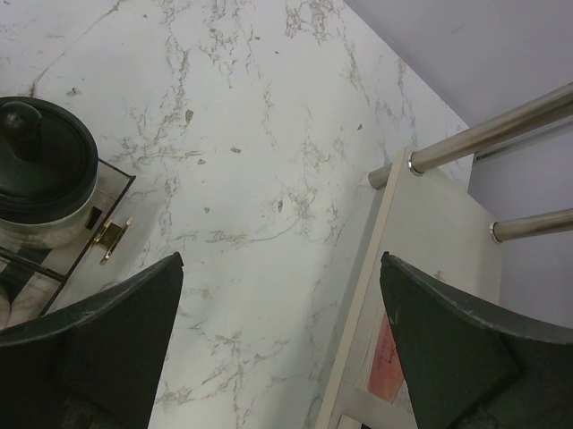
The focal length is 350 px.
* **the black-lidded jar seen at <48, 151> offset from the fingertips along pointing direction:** 2 in
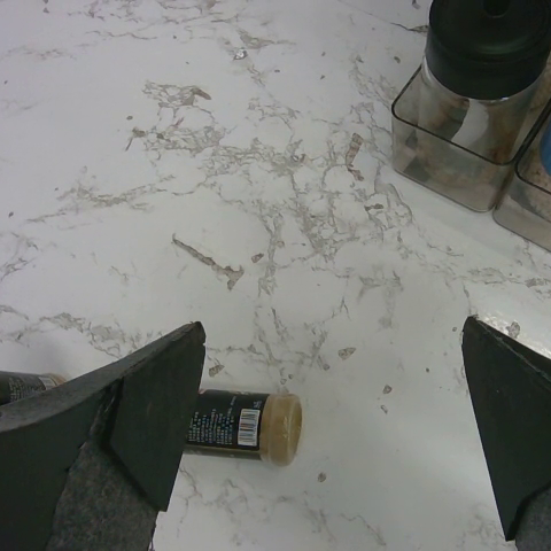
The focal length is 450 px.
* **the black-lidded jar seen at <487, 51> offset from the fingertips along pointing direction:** 5 in
